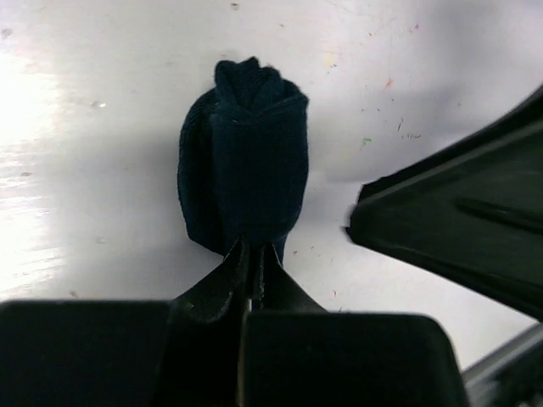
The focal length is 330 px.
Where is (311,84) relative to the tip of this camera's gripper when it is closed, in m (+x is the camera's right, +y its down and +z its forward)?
(0.028, -0.082, 0.026)

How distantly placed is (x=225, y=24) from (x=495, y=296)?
14.8cm

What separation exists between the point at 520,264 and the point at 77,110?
0.160 meters

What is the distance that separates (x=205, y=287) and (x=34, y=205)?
0.083 m

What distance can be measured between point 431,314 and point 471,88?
0.175 m

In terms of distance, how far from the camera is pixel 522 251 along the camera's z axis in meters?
0.096

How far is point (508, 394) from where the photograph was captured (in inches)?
13.41

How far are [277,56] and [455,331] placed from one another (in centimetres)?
26.8

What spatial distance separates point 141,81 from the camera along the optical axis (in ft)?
0.446

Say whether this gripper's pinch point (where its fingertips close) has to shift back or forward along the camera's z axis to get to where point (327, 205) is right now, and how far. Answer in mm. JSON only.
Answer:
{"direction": "forward", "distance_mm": 44}

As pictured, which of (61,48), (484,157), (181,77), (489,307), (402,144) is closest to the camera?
(484,157)

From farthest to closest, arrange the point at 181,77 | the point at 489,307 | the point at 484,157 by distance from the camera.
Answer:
the point at 489,307 > the point at 181,77 > the point at 484,157

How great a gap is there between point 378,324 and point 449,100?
0.808 ft

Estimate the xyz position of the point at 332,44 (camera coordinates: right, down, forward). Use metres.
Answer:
(0.033, -0.087, 0.178)

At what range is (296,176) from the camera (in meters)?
0.135

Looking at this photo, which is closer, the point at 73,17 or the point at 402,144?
the point at 73,17

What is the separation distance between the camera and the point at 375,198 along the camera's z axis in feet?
0.363

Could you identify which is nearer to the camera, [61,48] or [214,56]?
[61,48]

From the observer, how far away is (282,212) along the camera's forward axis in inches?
5.42

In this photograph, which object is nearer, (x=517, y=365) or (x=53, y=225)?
(x=53, y=225)

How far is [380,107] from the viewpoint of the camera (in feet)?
0.662

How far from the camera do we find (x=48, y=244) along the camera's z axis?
0.129 meters

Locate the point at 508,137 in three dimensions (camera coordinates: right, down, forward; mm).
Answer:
(68, -19, 94)

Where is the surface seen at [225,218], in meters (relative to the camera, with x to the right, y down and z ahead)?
(-0.019, 0.005, 0.141)

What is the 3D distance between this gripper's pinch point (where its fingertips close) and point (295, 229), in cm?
4.1

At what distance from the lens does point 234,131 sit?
124 mm

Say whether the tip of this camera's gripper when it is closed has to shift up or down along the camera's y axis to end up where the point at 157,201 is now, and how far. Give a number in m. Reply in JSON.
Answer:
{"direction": "up", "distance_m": 0.020}
